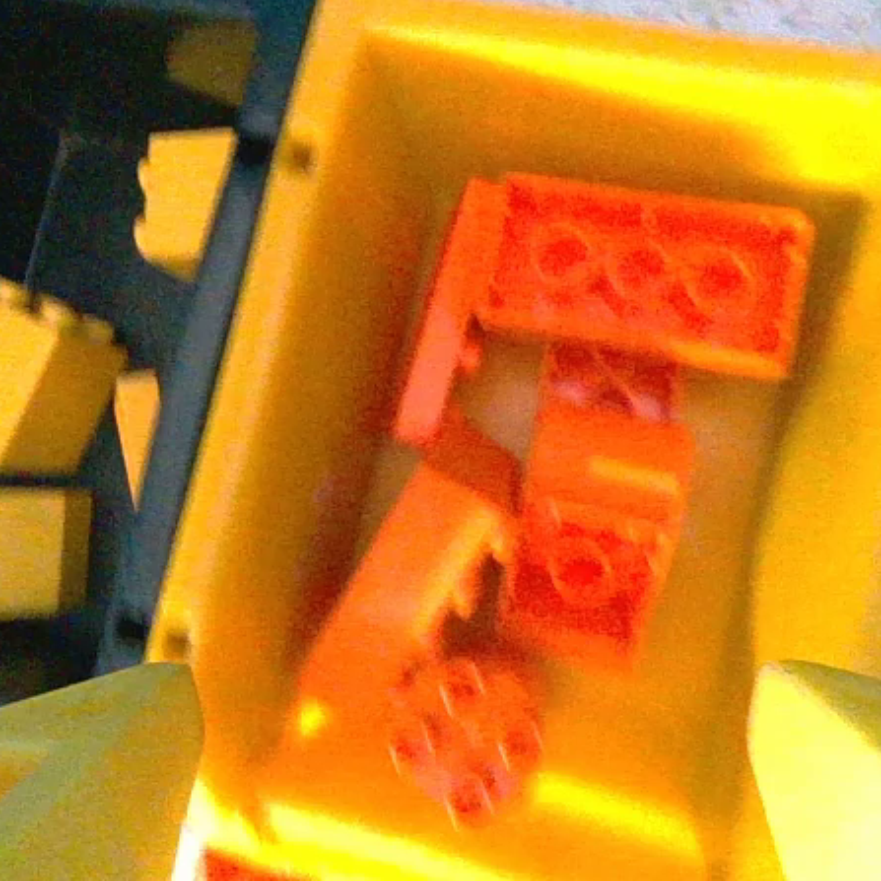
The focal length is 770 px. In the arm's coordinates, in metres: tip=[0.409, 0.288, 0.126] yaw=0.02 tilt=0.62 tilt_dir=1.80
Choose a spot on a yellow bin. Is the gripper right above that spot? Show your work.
Yellow bin: at (422, 93)
Spot straight below the gripper: (524, 621)
Error right in the image ≈ -0.014 m
Error up in the image ≈ 0.105 m
Image right, in the arm's axes = (cos(yaw), sin(yaw)) = (cos(0.02), sin(0.02)) = (1.000, 0.020)
Image up, in the arm's axes = (-sin(yaw), cos(yaw)) = (-0.020, 1.000)
Move = error right * image right + error up * image up = -0.014 * (1.000, 0.020) + 0.105 * (-0.020, 1.000) = (-0.016, 0.105) m
Goal = tip + move = (0.409, 0.288) + (-0.016, 0.105) = (0.393, 0.393) m
Distance to move = sqrt((-0.016)^2 + 0.105^2) = 0.106 m
Lined up (within 0.02 m)? 0.106 >= 0.02, so no
